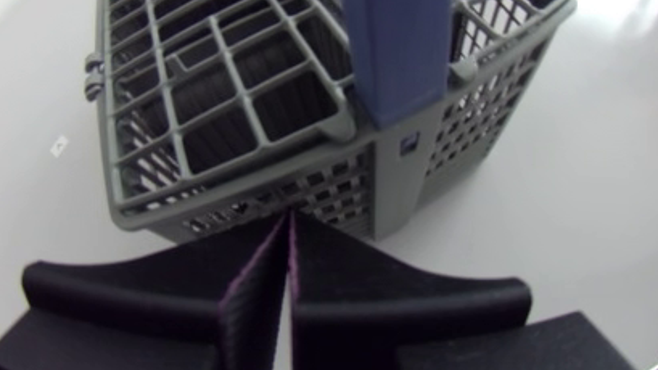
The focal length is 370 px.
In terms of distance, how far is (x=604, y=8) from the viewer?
22.7 cm

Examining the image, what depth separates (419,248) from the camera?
0.184 metres

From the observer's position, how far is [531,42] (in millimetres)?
99

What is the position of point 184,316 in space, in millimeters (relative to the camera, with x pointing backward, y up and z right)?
(-40, -17, -17)

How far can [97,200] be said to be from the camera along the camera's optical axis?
218 millimetres

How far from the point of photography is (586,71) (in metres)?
0.208

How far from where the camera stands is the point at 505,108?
0.467ft

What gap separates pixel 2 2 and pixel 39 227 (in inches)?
18.18

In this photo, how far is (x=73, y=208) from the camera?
218mm

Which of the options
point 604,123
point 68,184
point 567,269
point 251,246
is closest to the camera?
point 251,246

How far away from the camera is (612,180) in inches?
7.02

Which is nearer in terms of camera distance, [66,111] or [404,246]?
[404,246]

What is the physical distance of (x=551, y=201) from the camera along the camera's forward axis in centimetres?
18.2

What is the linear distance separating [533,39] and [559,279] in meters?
0.133

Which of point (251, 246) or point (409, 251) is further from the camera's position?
point (409, 251)

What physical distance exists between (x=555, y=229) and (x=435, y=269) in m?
0.073

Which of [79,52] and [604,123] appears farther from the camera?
[79,52]

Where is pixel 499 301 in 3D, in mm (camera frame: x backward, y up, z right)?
(-41, -16, 22)

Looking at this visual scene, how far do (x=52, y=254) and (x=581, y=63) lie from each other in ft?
1.341

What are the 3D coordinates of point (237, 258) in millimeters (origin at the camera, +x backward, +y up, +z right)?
(-70, -15, -18)

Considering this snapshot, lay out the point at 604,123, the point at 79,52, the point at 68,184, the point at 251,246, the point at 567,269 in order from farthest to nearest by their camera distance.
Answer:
the point at 79,52, the point at 68,184, the point at 604,123, the point at 567,269, the point at 251,246

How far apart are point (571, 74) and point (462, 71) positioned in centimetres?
18.2

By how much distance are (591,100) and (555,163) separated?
6.3 centimetres
